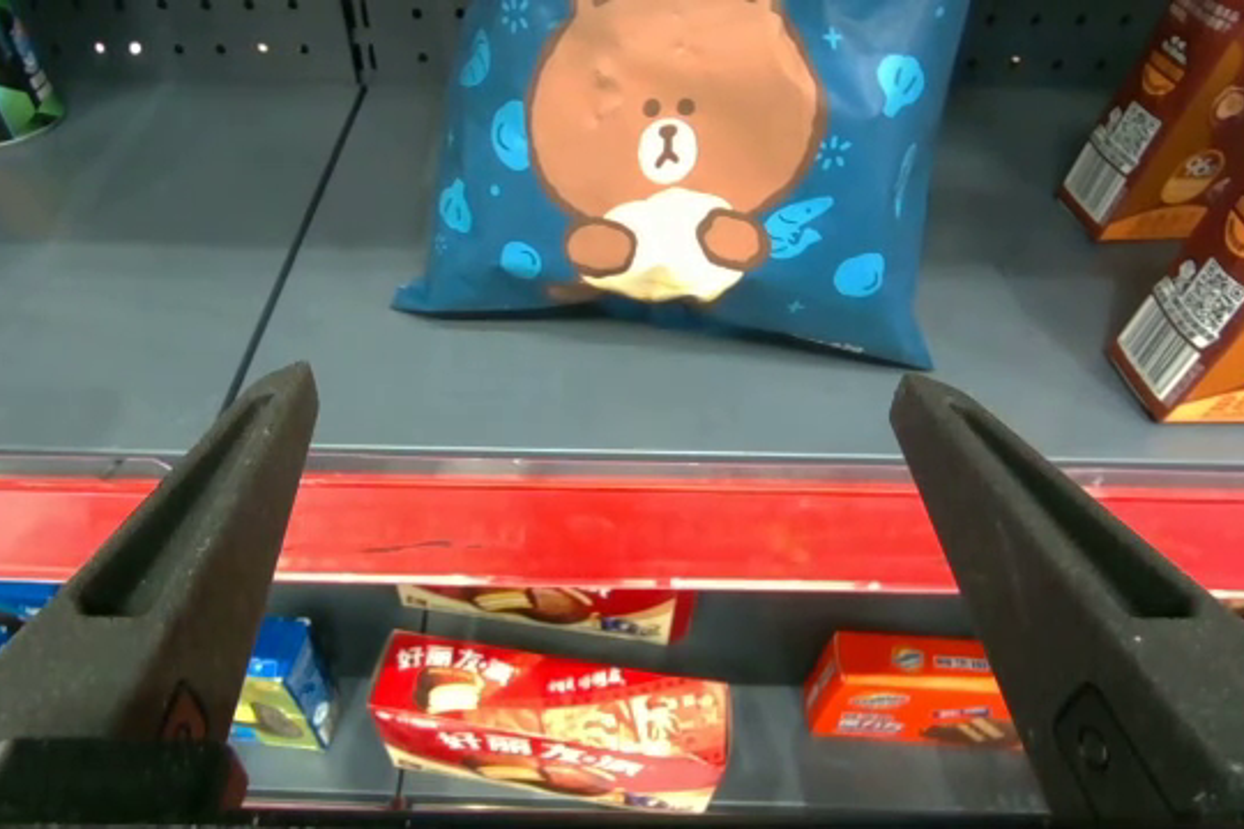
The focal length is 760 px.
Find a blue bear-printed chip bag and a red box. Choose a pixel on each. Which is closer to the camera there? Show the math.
Blue bear-printed chip bag: at (689, 146), depth ≈ 23.4 cm
Red box: at (593, 733), depth ≈ 52.1 cm
Comparison: 23.4 < 52.1
Closer: blue bear-printed chip bag
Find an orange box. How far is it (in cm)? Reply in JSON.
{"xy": [906, 689], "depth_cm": 58.4}
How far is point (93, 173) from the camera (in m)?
0.391
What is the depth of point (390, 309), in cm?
32.3
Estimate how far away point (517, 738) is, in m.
0.528
